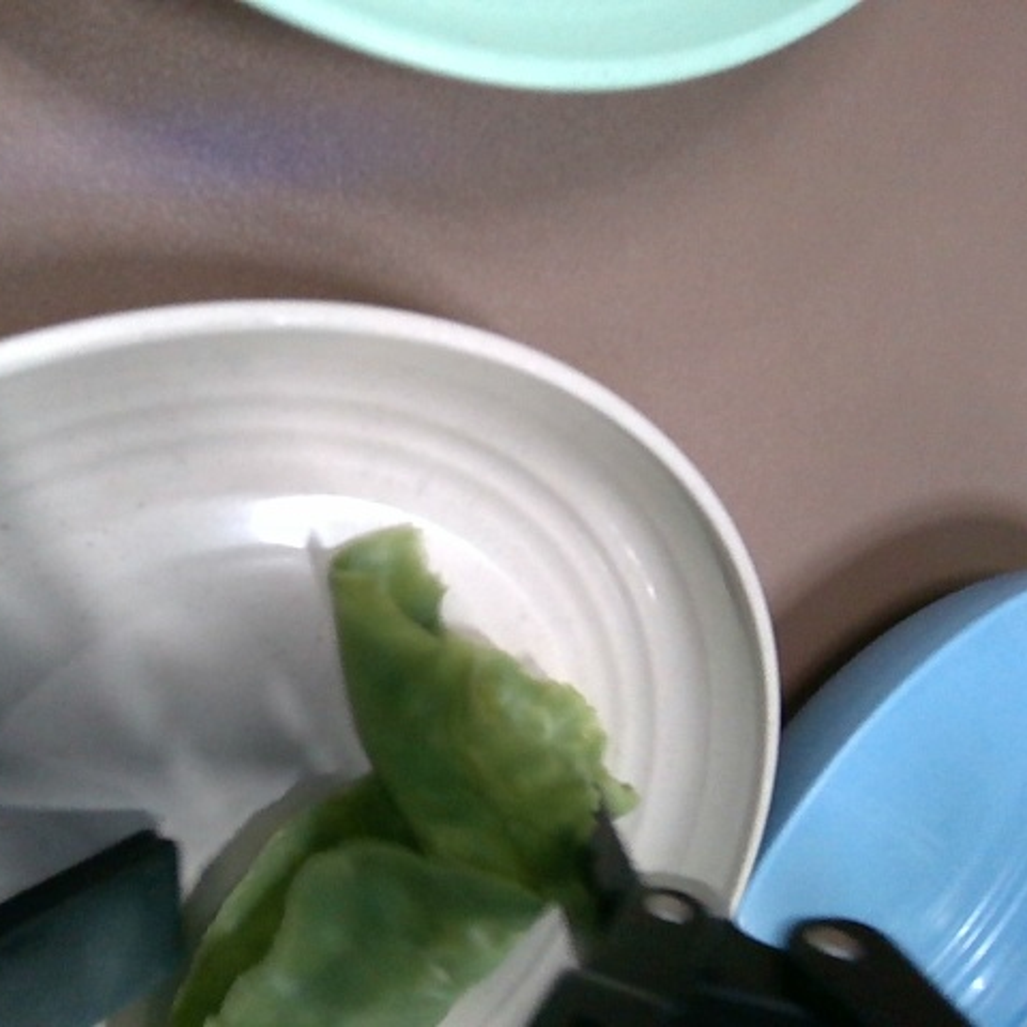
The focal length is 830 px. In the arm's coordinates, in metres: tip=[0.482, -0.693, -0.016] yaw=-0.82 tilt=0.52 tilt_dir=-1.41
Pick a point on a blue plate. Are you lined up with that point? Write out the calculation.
Blue plate: at (933, 814)
Spot straight below the gripper: (367, 836)
Offset right in the image ≈ 0.175 m
Offset up in the image ≈ -0.055 m (as if seen from straight overhead; perspective puts the point's pixel above the landing spot)
Image right, in the arm's axes = (cos(yaw), sin(yaw)) = (cos(-0.82), sin(-0.82)) = (0.682, -0.731)
Image up, in the arm's axes = (-sin(yaw), cos(yaw)) = (0.731, 0.682)
Move = offset right × image right + offset up × image up = 0.175 × (0.682, -0.731) + (-0.055) × (0.731, 0.682) = (0.079, -0.165) m
Goal = tip + move = (0.482, -0.693) + (0.079, -0.165) = (0.561, -0.858) m
Distance to move = √(0.079² + (-0.165)²) = 0.183 m
Lined up (within 0.02 m)? 0.183 ≥ 0.02, so no
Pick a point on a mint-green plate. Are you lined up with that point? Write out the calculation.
Mint-green plate: at (529, 43)
Spot straight below the gripper: (367, 836)
Offset right in the image ≈ 0.013 m
Offset up in the image ≈ 0.134 m
Image right, in the arm's axes = (cos(yaw), sin(yaw)) = (cos(-0.82), sin(-0.82)) = (0.682, -0.731)
Image up, in the arm's axes = (-sin(yaw), cos(yaw)) = (0.731, 0.682)
Move = offset right × image right + offset up × image up = 0.013 × (0.682, -0.731) + 0.134 × (0.731, 0.682) = (0.107, 0.082) m
Goal = tip + move = (0.482, -0.693) + (0.107, 0.082) = (0.589, -0.611) m
Distance to move = √(0.107² + 0.082²) = 0.135 m
Lined up (within 0.02 m)? 0.135 ≥ 0.02, so no
